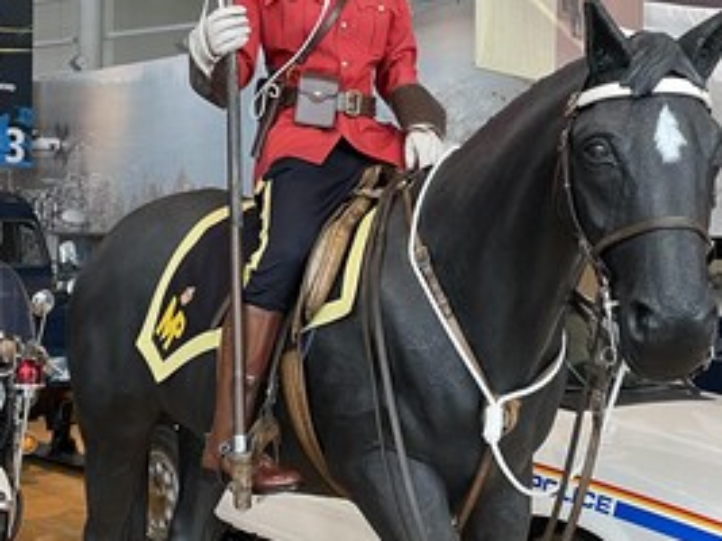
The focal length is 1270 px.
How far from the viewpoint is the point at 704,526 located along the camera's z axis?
3507 mm

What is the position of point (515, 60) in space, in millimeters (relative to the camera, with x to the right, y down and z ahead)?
(558, -759, 4587)

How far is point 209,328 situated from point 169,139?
8.77 metres

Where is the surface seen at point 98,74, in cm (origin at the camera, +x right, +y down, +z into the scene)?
(-255, -191, 1229)

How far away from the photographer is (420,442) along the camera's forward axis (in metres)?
2.41

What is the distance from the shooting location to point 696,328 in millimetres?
1831

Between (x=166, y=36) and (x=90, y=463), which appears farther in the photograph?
(x=166, y=36)

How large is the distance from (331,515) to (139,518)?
1.10 m

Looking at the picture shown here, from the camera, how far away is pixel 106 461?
355cm

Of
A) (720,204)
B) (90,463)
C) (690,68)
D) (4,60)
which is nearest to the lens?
(690,68)

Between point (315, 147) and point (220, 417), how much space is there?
604 mm

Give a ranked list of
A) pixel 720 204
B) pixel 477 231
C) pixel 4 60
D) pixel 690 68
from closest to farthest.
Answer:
pixel 690 68 → pixel 477 231 → pixel 720 204 → pixel 4 60

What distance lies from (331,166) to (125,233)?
39.6 inches

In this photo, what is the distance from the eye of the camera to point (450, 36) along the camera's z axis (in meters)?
9.19

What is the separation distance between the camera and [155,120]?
38.1 ft

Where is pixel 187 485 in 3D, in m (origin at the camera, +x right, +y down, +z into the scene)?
(-0.49, 0.60, 3.60)

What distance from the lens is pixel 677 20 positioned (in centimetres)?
730

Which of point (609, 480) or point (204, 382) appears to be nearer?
point (204, 382)

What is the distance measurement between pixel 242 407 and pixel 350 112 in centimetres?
68

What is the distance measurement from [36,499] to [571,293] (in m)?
5.19

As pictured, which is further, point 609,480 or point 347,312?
point 609,480

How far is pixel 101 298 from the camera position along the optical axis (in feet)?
11.5

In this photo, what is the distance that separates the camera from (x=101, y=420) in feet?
11.5
